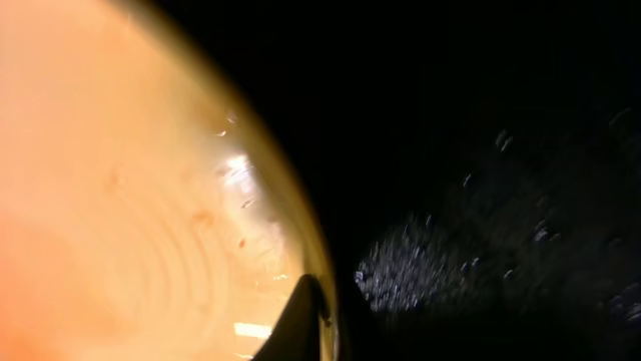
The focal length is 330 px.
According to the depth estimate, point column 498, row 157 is 7.7cm from the camera.
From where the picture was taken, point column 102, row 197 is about 10.8cm away.
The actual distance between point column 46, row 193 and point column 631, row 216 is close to 17.4cm.
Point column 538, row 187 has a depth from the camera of 7.9cm.
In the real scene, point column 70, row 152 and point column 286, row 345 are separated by 9.5cm, point to point.
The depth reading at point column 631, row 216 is 7.9cm.
